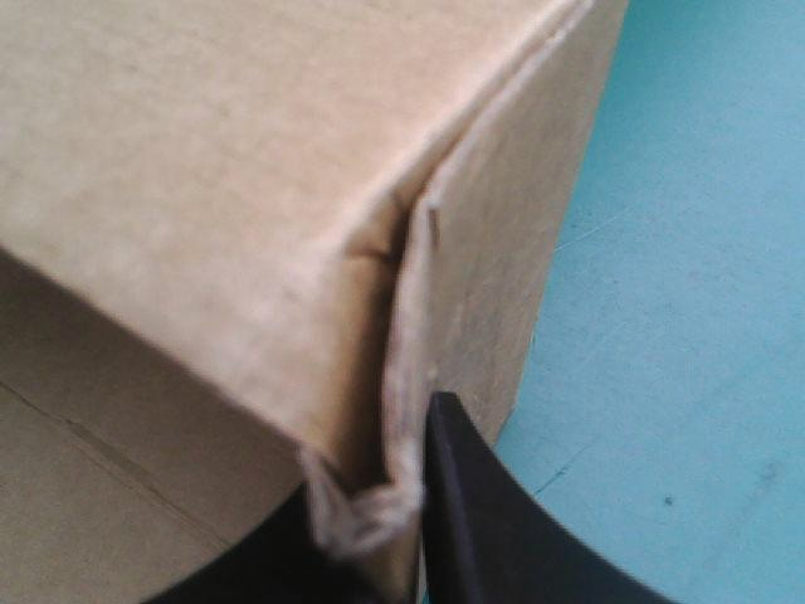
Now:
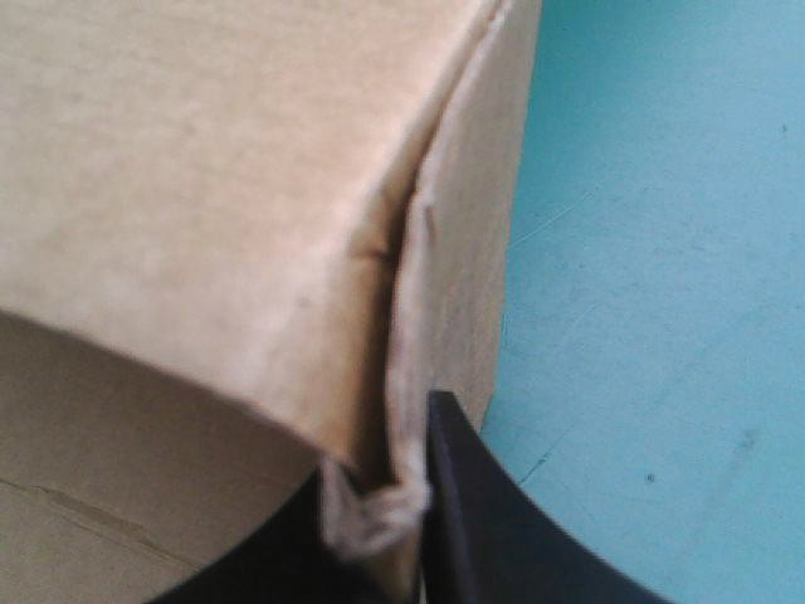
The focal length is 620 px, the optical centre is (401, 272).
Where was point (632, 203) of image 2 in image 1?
[671, 223]
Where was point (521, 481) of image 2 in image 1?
[538, 491]
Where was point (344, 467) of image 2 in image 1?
on the gripper
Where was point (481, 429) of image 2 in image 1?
[497, 437]
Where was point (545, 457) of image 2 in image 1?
[563, 469]
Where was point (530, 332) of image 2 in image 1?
[557, 343]
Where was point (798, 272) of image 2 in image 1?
out of view
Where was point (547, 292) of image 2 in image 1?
[578, 305]
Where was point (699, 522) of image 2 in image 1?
[715, 550]
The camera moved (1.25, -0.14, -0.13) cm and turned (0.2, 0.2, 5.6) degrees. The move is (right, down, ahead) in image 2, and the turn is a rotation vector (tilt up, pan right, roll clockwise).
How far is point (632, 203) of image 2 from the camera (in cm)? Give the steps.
Match in image 1: (671, 223)
Lens distortion: small
Corrected for the turn = (671, 223) rotated by (-0.2, -0.2, -5.6) degrees = (662, 199)
Shift in x = 662 - 632 = 30 px
Pixels from centre = 662 - 401 = 261 px
Depth = (focal length · move right - pixels from centre · move ahead) / shift = (620 · 1.25 - 261 · (-0.13)) / 30 = (775 - (-33.93)) / 30 = 808.93 / 30 = 27.0 cm
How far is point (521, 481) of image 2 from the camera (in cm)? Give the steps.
Match in image 1: (538, 491)
Lens distortion: small
Corrected for the turn = (538, 491) rotated by (-0.2, -0.2, -5.6) degrees = (557, 479)
Shift in x = 557 - 521 = 36 px
Pixels from centre = 557 - 401 = 156 px
Depth = (focal length · move right - pixels from centre · move ahead) / shift = (620 · 1.25 - 156 · (-0.13)) / 36 = (775 - (-20.28)) / 36 = 795.28 / 36 = 22.1 cm
